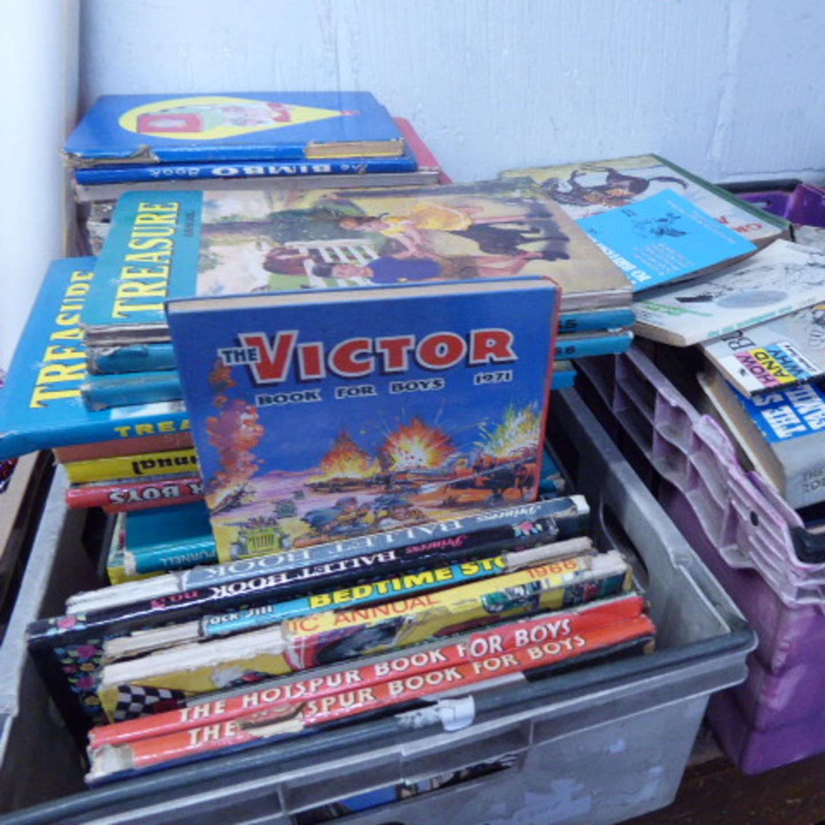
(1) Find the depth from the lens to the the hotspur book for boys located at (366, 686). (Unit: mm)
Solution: 500 mm or so.
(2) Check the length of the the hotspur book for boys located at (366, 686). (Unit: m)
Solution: It comes to about 0.265 m.
